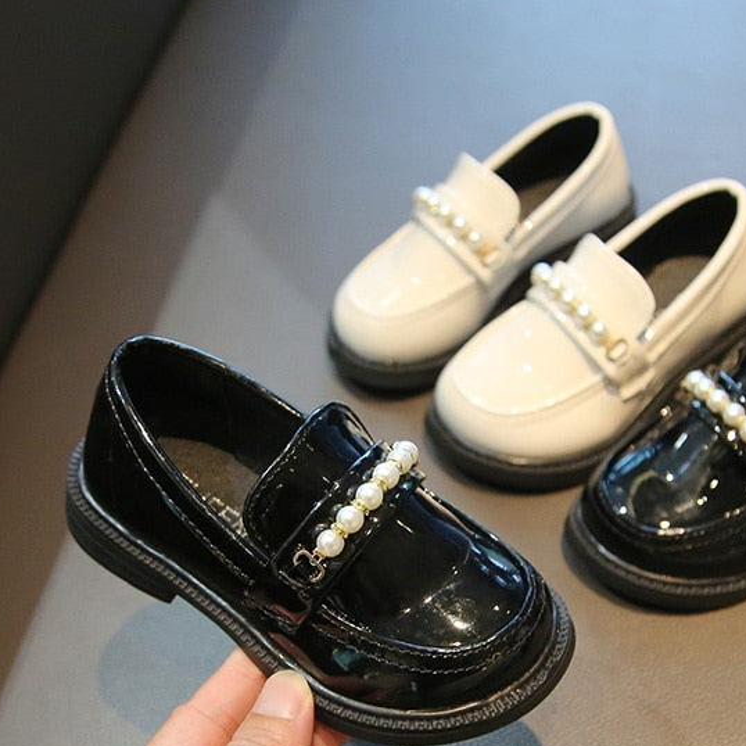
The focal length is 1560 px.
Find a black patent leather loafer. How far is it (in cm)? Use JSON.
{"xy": [312, 549], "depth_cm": 46.1}
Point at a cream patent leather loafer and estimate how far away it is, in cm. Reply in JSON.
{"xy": [605, 340], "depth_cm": 54.8}
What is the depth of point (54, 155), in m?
0.641
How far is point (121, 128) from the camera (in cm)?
71.3
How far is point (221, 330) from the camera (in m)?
0.625
